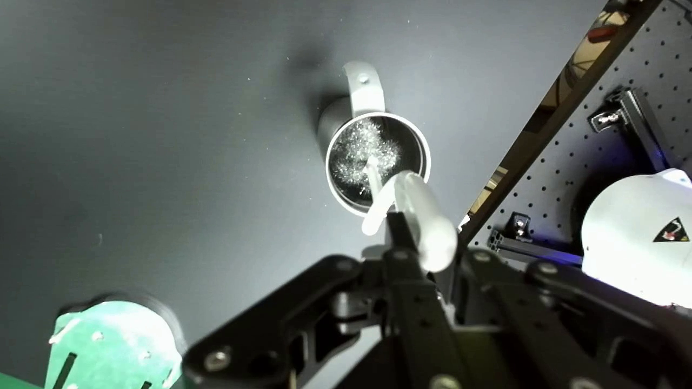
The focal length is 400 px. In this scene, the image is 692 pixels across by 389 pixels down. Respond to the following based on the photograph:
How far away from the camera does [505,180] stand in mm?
584

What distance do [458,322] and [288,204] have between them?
0.439 metres

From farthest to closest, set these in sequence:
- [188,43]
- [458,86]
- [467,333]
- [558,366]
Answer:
[458,86], [188,43], [467,333], [558,366]

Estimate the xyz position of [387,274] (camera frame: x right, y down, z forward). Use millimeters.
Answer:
(12, 23, 118)

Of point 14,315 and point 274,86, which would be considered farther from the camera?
point 14,315

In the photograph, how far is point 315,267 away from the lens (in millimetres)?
120

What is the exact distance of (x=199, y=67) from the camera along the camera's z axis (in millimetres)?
496

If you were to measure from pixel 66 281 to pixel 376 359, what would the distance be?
2.049ft

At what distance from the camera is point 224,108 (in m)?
0.511

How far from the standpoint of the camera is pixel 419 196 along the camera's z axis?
0.545ft

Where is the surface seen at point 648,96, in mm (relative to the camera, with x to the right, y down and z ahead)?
(413, -137, 546)

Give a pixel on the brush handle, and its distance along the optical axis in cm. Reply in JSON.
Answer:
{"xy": [424, 216], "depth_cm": 15.3}

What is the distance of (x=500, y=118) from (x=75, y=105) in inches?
21.68

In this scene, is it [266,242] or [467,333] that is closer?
[467,333]

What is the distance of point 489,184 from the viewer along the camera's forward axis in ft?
2.078

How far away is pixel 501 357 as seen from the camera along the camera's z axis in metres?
0.088

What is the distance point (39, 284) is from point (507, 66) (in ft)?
2.321

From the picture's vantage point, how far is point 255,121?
0.518 meters
